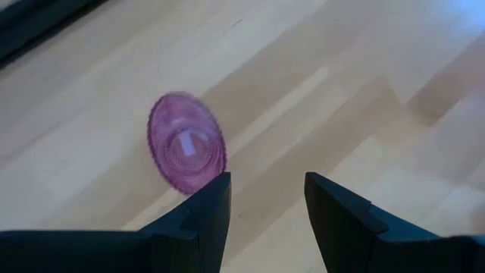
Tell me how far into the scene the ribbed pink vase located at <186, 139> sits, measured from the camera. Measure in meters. About 0.136 metres from the camera.
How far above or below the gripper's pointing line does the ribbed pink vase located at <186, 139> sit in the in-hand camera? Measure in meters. Around 0.008 metres up, I think.
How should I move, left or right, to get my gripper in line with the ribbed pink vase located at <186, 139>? Pretty sure it's left.
